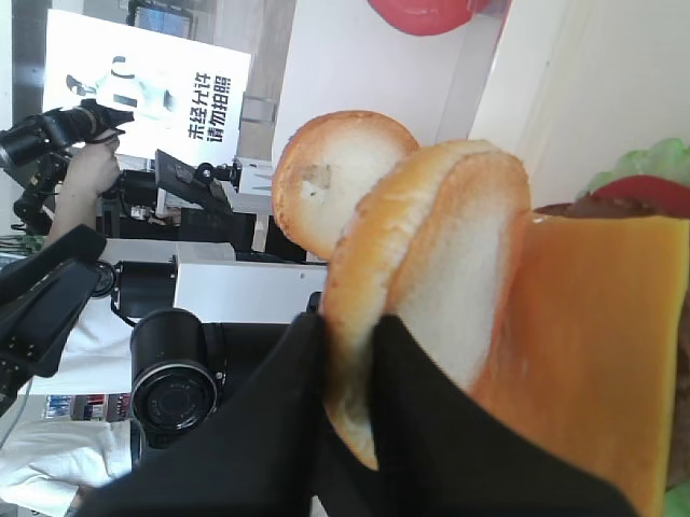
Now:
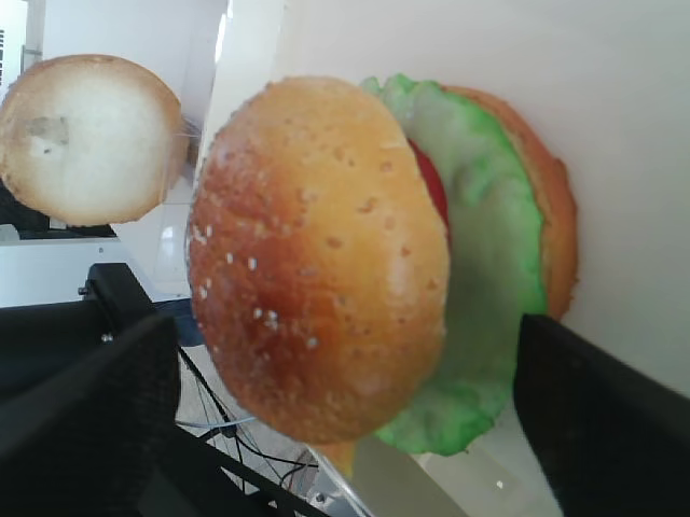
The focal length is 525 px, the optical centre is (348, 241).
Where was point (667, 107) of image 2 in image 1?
out of view
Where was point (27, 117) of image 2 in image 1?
[302, 165]
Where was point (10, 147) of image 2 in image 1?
[286, 189]
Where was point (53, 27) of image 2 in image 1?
[292, 81]
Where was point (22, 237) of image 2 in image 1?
[237, 257]
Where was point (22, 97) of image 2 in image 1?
[300, 148]
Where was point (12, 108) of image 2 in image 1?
[291, 157]
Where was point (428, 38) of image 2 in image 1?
out of view
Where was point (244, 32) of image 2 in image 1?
[504, 89]
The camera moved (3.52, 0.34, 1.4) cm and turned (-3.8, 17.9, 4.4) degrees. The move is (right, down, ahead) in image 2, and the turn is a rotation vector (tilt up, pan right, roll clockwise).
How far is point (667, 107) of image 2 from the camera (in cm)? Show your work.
Same point in image 1: out of view, so can't triangulate
Estimated depth ≈ 12.7 cm
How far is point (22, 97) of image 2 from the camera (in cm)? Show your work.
Same point in image 1: (300, 148)
Lens distortion: small
Corrected for the turn = (300, 148) rotated by (3.8, -17.9, -4.4) degrees = (112, 113)
Parallax in x = 112 - 22 = 90 px
Pixels from centre = 112 - 348 = -236 px
Depth = (focal length × move right - pixels from centre × move ahead) / parallax = (525 × 3.52 - (-236) × 1.4) / 90 = (1848 - (-330.4)) / 90 = 2178.4 / 90 = 24.2 cm
